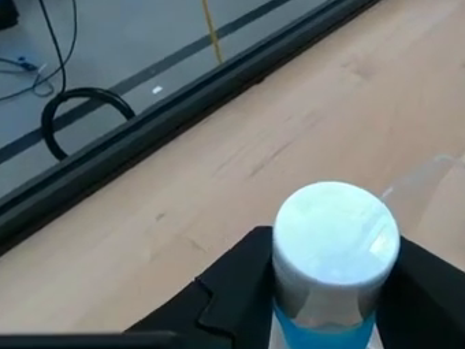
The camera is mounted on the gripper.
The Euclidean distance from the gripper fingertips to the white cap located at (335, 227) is 1 inch.
